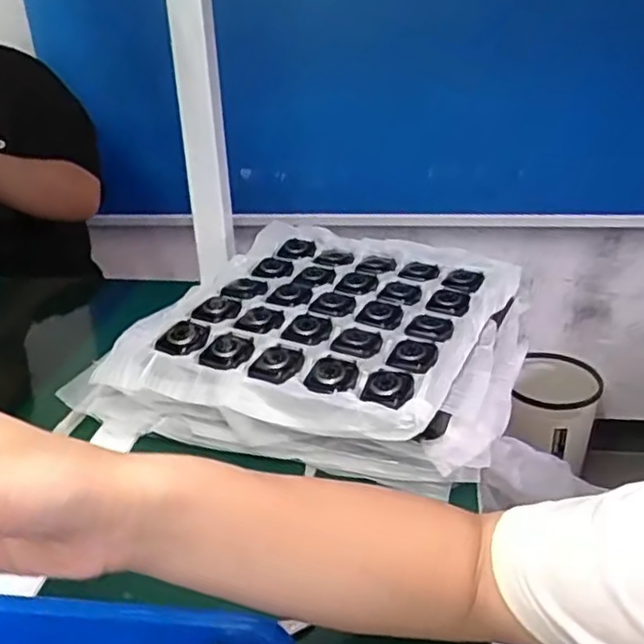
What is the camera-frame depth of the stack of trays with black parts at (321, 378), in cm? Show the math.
Edge pixels: (58, 390), (489, 453)
Actual size across the line of sight: about 40.8 cm
Apparent size = sqrt((489 - 58)^2 + (453 - 390)^2) = 436 px
Focal length: about 670 px
Distance = focal length * actual size / apparent size = 670 * 40.8 / 436 = 62.7 cm
